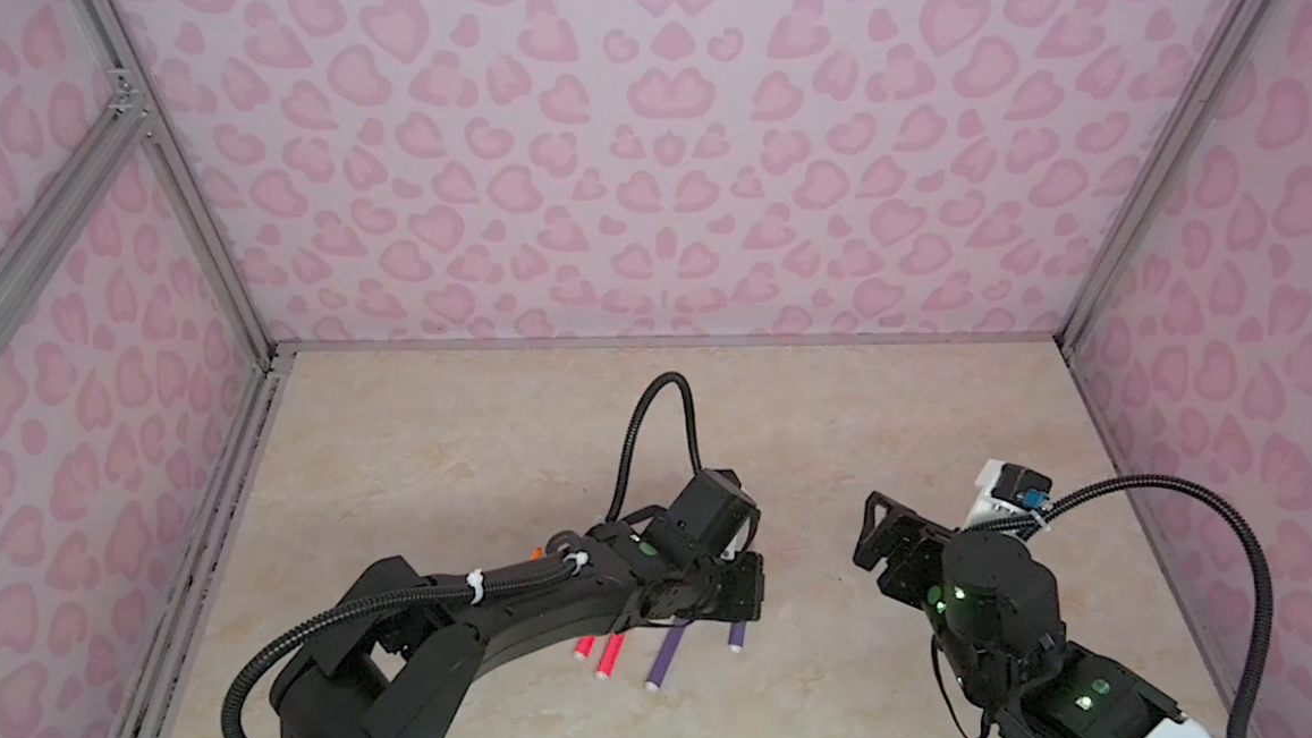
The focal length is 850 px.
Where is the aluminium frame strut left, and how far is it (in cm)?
(124, 113), 91.5 cm
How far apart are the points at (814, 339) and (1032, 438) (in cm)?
32.4
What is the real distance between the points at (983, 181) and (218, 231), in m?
0.982
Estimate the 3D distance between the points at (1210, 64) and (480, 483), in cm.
96.4
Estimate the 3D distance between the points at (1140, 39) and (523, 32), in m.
0.679
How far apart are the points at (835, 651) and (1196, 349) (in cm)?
57.0
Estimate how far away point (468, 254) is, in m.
1.151
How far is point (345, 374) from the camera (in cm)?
120.6
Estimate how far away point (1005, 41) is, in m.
0.937
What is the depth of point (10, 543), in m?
0.789
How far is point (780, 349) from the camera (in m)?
1.231
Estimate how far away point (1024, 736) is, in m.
0.556
